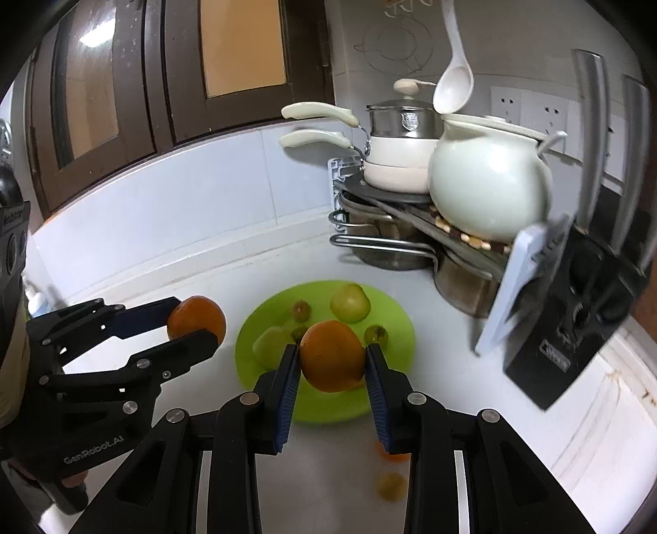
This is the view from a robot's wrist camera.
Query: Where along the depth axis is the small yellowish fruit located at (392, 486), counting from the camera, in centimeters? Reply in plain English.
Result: The small yellowish fruit located at (392, 486) has a depth from the camera of 15.4cm.
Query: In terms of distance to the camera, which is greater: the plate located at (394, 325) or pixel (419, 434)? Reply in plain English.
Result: Looking at the plate located at (394, 325) and pixel (419, 434), the one further back is the plate located at (394, 325).
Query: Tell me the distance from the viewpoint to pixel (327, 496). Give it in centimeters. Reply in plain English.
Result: Pixel (327, 496) has a depth from the camera of 16.6cm.
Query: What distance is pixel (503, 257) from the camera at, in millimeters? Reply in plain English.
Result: Relative to the camera, pixel (503, 257) sits at a depth of 217mm.
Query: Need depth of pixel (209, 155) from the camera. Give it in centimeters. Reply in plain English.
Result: The camera sees pixel (209, 155) at a depth of 38.0cm.
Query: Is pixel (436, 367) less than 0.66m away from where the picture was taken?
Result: yes
